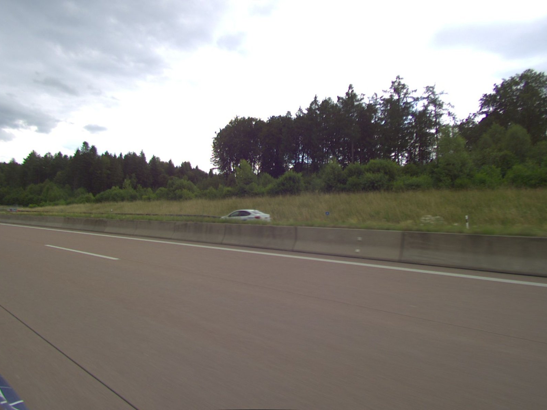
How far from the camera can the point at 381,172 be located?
137 ft

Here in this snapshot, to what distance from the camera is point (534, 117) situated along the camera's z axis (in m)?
74.3

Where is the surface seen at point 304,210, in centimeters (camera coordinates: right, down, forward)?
(344, 63, 3905)

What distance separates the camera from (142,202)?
69.7 metres

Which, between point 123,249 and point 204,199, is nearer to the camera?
point 123,249

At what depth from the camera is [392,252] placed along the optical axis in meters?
9.42

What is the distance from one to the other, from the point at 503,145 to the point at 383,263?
56.4m

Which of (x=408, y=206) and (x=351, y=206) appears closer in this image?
(x=408, y=206)

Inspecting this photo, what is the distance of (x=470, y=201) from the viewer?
31.0m

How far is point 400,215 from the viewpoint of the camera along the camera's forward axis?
31.4m

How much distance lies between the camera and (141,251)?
38.0 feet

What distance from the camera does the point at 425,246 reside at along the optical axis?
29.3 ft

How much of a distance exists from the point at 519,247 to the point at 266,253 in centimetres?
670

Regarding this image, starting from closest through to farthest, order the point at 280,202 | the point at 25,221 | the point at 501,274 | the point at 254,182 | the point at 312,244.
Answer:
the point at 501,274
the point at 312,244
the point at 25,221
the point at 280,202
the point at 254,182

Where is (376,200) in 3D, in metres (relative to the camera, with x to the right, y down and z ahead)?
(10.80, -0.43, 36.28)

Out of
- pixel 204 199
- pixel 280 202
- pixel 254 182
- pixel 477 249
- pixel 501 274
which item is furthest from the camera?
pixel 204 199

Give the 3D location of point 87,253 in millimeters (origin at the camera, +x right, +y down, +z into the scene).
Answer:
(-6417, 1604, 11493)

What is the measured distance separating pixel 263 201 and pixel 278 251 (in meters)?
35.8

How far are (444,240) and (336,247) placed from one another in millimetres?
2975

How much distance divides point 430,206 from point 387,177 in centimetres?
955

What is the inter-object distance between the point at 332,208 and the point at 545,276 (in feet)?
98.9

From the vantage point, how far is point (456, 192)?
3258cm

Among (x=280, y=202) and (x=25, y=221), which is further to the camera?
(x=280, y=202)
